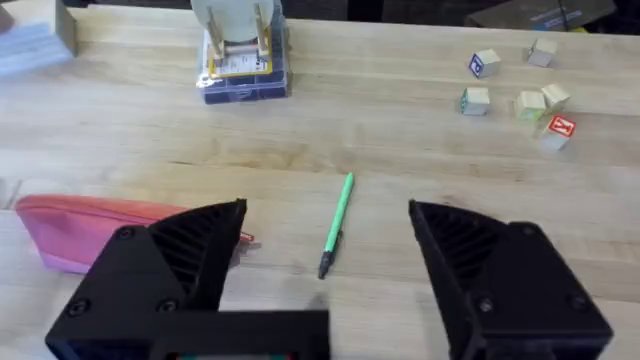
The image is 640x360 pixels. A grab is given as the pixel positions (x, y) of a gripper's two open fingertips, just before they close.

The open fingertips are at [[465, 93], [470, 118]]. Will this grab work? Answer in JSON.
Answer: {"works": true}

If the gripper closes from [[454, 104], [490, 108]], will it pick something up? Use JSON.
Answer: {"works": true}

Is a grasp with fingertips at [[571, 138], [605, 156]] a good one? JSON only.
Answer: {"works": false, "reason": "misses"}

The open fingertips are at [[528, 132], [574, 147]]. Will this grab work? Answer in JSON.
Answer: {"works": true}

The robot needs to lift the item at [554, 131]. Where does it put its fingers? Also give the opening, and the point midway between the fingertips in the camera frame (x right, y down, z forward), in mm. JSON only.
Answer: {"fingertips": [[533, 127], [571, 144]], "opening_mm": 54, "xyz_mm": [321, -54, 516]}

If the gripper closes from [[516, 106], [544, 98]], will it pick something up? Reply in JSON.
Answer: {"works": false, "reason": "too_narrow"}

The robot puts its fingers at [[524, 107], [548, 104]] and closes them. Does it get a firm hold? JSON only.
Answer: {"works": false, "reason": "too_narrow"}

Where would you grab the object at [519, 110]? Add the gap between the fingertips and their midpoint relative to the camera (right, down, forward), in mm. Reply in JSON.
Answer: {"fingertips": [[509, 99], [566, 112]], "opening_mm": 80, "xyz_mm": [316, -103, 543]}

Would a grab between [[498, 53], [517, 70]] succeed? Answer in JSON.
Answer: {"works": false, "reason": "misses"}

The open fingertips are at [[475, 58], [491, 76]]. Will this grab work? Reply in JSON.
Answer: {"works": true}

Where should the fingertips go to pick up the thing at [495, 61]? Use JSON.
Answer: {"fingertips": [[462, 70], [506, 65]]}

